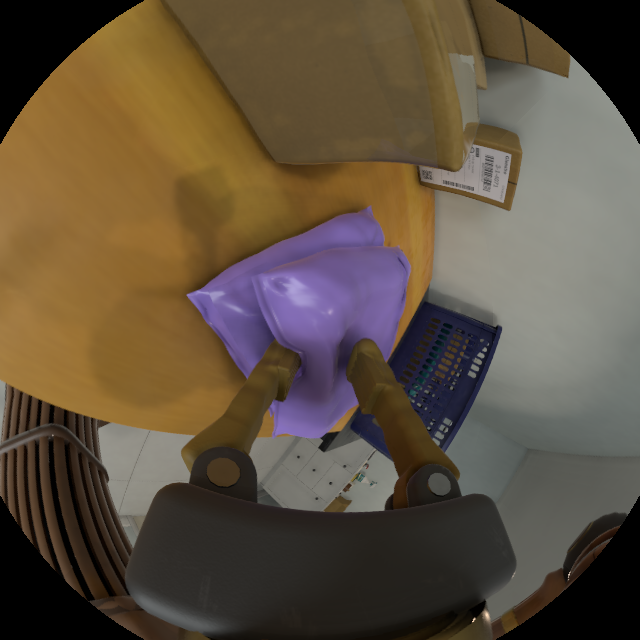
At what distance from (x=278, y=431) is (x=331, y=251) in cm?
14.7

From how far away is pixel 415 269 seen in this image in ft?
1.393

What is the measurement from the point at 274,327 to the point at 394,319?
0.103m

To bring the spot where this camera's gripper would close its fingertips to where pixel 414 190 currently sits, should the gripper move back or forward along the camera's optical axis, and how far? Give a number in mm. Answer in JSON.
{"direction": "forward", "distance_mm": 141}

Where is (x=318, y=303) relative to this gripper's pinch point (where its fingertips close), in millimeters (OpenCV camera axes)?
(-5, -27, -40)

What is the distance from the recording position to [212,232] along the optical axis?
10.5 centimetres

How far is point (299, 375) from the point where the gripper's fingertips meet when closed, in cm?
2.3

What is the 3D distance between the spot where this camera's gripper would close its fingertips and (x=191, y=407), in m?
0.112

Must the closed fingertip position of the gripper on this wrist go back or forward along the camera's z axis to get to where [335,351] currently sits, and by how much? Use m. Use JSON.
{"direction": "back", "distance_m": 0.028}

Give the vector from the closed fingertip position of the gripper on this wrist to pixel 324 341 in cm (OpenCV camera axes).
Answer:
(-0.2, -1.0, -3.3)

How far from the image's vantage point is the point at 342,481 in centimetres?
185.8

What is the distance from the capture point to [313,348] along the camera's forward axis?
4.13 inches

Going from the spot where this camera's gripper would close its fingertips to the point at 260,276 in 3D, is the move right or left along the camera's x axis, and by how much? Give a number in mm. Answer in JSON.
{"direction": "left", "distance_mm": 30}

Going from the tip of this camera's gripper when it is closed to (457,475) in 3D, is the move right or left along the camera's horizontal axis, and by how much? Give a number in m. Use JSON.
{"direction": "right", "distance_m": 0.045}

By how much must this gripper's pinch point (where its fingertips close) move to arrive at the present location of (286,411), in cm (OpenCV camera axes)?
(-2.7, 4.2, 0.5)

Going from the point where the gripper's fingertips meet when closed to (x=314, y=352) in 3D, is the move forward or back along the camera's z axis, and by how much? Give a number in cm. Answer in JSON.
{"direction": "back", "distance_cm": 2.7}

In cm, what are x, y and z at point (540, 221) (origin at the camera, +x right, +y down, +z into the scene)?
(39.7, -17.7, 22.2)

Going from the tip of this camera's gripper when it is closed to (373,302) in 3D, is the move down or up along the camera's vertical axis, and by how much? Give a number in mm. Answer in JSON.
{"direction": "up", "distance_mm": 30}

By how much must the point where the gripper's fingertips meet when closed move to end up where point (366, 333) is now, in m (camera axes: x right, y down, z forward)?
(0.026, -0.011, 0.009)

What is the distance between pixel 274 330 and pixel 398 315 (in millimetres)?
109
